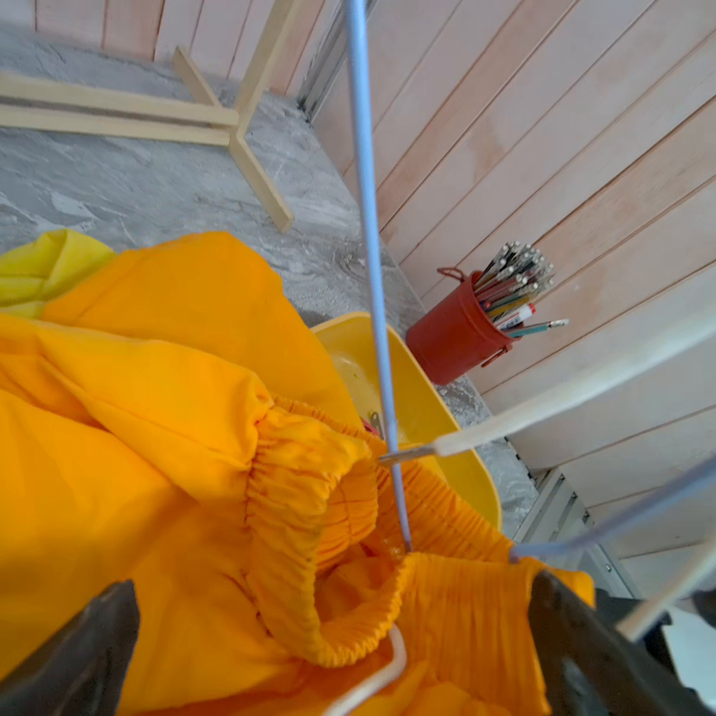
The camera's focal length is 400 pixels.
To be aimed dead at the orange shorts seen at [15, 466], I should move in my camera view up.
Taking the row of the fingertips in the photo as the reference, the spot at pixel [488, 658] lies below it.
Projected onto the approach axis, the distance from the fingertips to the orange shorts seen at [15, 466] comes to 24 millimetres.
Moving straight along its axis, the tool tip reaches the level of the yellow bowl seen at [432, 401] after 296 millimetres.
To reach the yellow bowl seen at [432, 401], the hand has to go right.
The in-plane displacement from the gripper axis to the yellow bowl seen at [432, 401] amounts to 106 millimetres right and 133 millimetres down.
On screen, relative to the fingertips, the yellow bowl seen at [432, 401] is higher.
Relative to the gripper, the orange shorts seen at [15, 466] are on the left.
